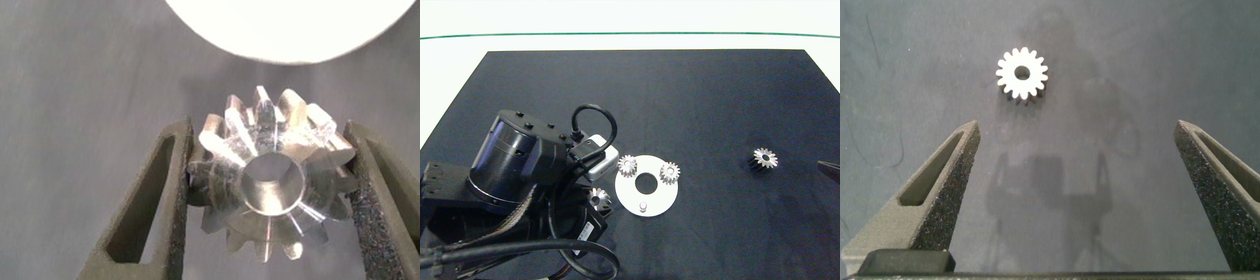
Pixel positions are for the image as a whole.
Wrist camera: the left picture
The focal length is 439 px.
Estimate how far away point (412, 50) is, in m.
0.208
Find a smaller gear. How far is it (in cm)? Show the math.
Pixel: (268, 189)
Edges: (253, 241), (299, 96)
Size in pixels = sqrt((299 - 253)**2 + (241 - 96)**2) = 152 px
Physical size ~ 3.8 cm
Depth = focal length * physical size / size in pixels = 439 * 3.8 / 152 = 11.0 cm
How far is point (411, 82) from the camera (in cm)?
21.0
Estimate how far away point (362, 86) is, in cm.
21.0
